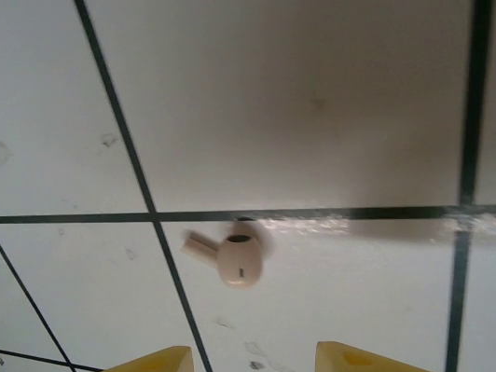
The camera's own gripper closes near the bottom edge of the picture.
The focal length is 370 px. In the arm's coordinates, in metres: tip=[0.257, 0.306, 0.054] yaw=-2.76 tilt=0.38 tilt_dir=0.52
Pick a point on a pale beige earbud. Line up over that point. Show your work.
Pale beige earbud: pixel (238, 256)
Spot straight below the gripper: (295, 271)
Offset right in the image ≈ -0.017 m
Offset up in the image ≈ 0.009 m
Image right, in the arm's axes = (cos(yaw), sin(yaw)) = (cos(-2.76), sin(-2.76)) = (-0.928, -0.372)
Image up, in the arm's axes = (-sin(yaw), cos(yaw)) = (0.372, -0.928)
Move = offset right × image right + offset up × image up = -0.017 × (-0.928, -0.372) + 0.009 × (0.372, -0.928) = (0.019, -0.002) m
Target = tip + move = (0.257, 0.306) + (0.019, -0.002) = (0.276, 0.304) m
Distance to move = √(0.019² + (-0.002)²) = 0.019 m
Lined up before the move (within 0.02 m)? 0.019 < 0.02, so yes
